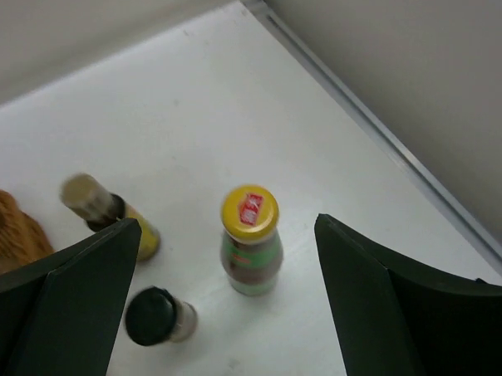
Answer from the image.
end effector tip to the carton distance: can't see any carton
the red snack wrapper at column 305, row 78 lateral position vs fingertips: not in frame
